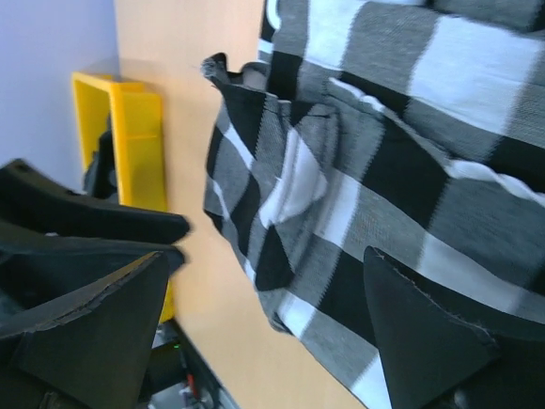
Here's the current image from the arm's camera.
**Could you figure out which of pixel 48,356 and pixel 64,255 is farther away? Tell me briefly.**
It would be pixel 64,255.

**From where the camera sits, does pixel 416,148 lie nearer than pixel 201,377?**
Yes

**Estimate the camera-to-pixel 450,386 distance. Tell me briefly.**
The camera is 7.3 cm from pixel 450,386.

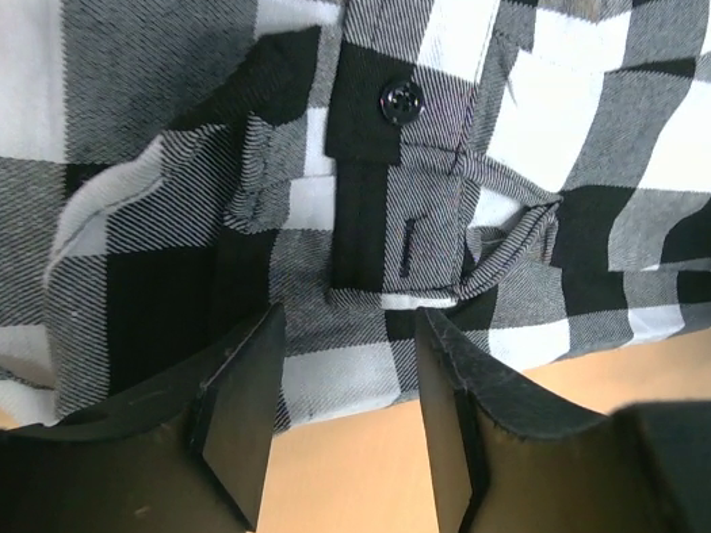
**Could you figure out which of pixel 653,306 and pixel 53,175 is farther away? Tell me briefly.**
It would be pixel 653,306.

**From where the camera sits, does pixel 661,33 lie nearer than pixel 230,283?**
No

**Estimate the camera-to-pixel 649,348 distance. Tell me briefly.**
The camera is 25.9 cm from pixel 649,348.

